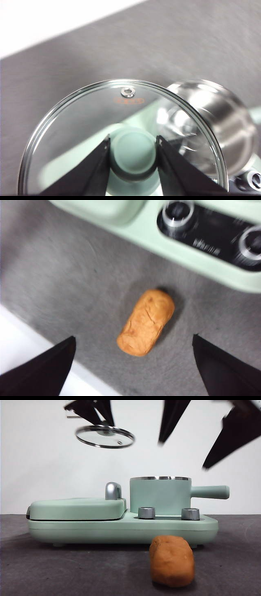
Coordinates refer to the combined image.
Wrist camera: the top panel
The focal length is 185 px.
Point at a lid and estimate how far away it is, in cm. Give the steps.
Pixel: (82, 123)
Edge pixels: (31, 137), (214, 137)
Apparent span = 214 - 31 = 183 px
Actual span: about 15.2 cm
Distance = focal length * actual span / apparent span = 185 * 15.2 / 183 = 15.4 cm
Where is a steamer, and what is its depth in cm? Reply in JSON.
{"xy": [216, 110], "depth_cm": 31.9}
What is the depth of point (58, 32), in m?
0.507
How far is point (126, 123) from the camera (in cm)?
17.8
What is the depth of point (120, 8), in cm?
57.3
